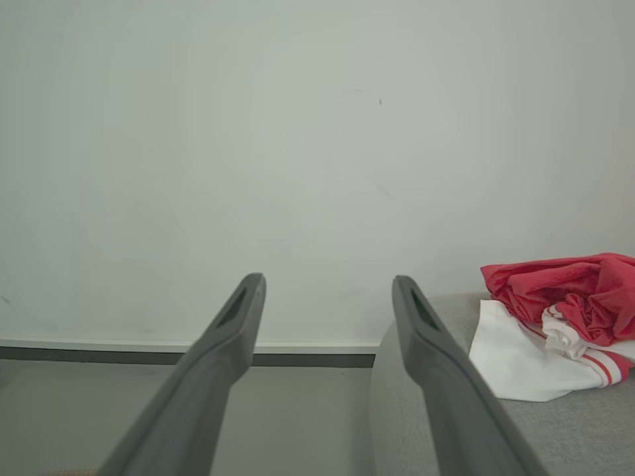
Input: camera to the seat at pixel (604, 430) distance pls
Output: 215 millimetres
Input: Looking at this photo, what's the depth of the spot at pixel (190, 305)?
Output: 743 millimetres
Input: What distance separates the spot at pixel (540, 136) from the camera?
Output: 571 millimetres
